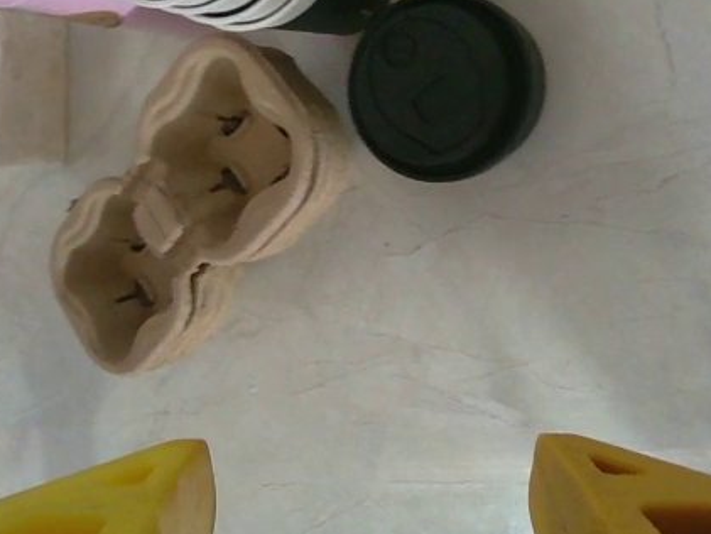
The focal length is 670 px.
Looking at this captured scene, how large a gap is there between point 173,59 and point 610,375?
0.35 m

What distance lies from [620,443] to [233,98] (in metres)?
0.28

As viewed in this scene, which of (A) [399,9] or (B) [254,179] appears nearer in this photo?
(A) [399,9]

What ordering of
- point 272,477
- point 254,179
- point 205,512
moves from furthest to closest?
1. point 272,477
2. point 254,179
3. point 205,512

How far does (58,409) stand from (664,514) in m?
0.58

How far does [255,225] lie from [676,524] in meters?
0.28

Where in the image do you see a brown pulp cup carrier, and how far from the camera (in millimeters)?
(188, 213), 367 millimeters

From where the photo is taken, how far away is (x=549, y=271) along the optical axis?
0.36 metres

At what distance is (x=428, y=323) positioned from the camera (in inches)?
15.63

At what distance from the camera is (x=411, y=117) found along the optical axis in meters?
0.30

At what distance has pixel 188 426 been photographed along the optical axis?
19.73 inches

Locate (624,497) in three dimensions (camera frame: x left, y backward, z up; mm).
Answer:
(-29, -72, -25)

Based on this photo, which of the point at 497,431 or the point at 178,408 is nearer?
the point at 497,431

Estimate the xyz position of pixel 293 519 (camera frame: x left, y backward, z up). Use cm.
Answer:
(4.3, -46.9, -17.4)

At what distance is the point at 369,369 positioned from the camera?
0.42 meters

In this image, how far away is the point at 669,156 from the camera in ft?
1.05

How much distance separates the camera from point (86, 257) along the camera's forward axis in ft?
1.42

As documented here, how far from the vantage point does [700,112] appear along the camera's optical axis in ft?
1.02
